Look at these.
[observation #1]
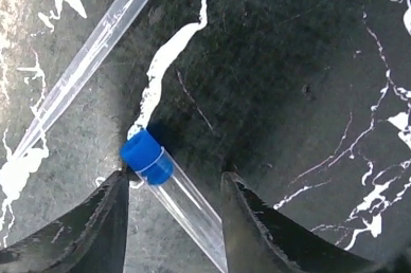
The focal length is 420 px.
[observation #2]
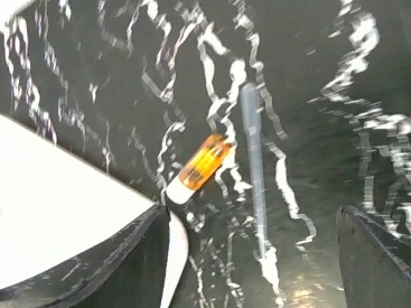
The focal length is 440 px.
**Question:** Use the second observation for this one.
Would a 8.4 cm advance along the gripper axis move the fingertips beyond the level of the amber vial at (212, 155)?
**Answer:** Nope

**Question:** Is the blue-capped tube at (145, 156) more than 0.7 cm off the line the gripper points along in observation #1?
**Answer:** Yep

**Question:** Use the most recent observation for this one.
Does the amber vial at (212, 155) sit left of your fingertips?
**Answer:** Yep

